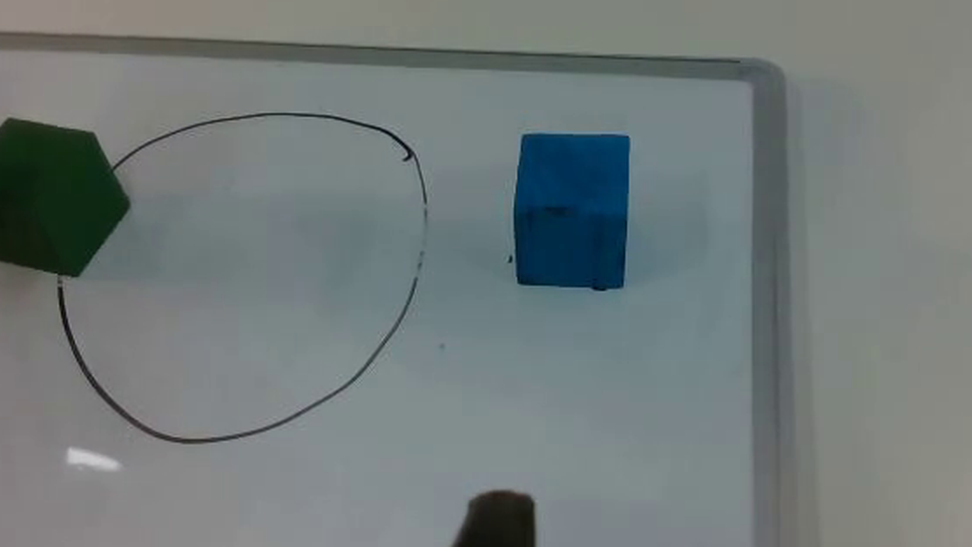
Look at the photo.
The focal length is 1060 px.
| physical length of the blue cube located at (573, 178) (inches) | 2.6 |
